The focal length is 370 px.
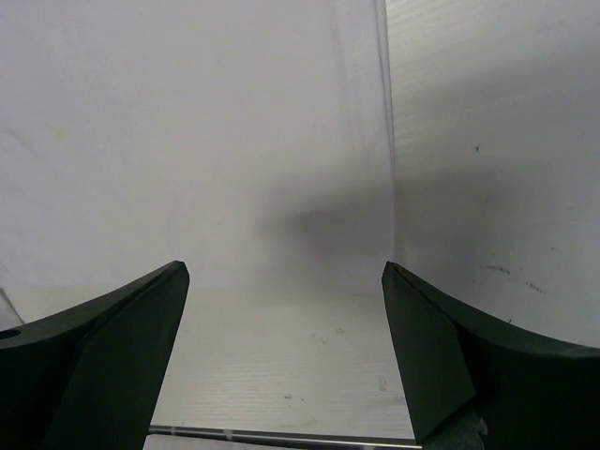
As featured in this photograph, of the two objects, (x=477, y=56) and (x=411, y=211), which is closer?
(x=477, y=56)

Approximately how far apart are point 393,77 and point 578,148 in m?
0.086

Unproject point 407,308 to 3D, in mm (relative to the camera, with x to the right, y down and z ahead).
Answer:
(35, 26, 120)

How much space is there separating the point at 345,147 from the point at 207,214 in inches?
3.76

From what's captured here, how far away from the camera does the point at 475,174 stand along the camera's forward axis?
0.573ft

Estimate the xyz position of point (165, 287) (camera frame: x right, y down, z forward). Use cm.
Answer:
(-4.6, 1.9, 12.5)

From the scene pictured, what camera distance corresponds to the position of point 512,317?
203 millimetres

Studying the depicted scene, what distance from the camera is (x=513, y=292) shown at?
0.197m

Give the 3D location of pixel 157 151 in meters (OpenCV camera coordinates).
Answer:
(-0.084, -0.047, 0.216)

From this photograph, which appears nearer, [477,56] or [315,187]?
[477,56]

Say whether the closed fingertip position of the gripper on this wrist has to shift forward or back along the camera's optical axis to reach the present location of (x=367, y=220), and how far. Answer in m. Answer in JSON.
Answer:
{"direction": "forward", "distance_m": 0.051}

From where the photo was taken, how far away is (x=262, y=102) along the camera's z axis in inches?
7.33

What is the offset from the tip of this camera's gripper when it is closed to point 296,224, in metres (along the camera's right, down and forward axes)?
(0.004, -0.020, 0.064)

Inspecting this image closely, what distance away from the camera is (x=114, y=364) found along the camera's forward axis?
92 millimetres

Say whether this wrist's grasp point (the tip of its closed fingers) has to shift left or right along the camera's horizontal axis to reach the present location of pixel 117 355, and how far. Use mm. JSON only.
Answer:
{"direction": "left", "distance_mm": 40}

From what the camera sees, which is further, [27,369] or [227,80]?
[227,80]

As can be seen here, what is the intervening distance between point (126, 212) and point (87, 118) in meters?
0.062

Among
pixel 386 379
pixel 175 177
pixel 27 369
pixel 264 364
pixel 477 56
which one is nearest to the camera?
pixel 27 369

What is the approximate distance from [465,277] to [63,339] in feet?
0.615

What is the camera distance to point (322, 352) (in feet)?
0.835

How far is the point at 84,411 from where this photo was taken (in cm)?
7.9

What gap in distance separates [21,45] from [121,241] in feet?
0.420

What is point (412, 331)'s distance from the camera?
4.49 inches

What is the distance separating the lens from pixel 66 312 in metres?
0.092

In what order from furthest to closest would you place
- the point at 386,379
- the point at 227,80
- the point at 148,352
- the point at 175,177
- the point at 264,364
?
1. the point at 264,364
2. the point at 386,379
3. the point at 175,177
4. the point at 227,80
5. the point at 148,352

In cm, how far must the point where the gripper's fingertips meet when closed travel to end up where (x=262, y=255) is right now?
8.2
